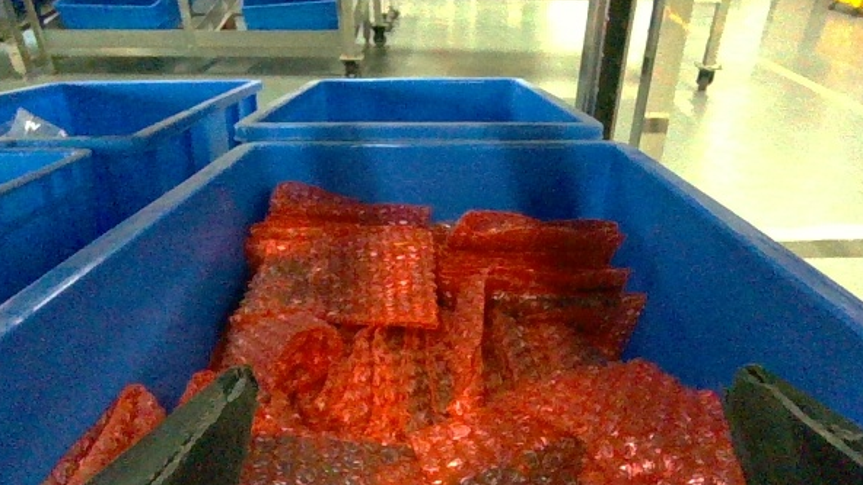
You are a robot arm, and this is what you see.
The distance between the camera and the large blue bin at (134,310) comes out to 303 millimeters.
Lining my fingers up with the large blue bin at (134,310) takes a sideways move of 167 millimeters left.
